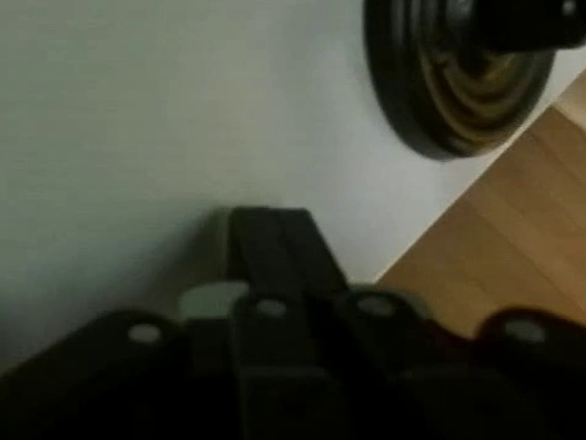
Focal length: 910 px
How far does the spot at 193,191 lie from the point of view of this shot in mm? Number only. -> 164
Camera distance of the spot at 311,55 in mm? Number only. -> 179
How far away does the spot at 332,227 sit from the point where this was shot in mm? Number only. -> 194
How far is the spot at 472,411 away from the spot at 457,358 in mm? Number only. -> 20
Please report the distance between the lens and the spot at 472,411. Measure in mm. Number only. -> 104
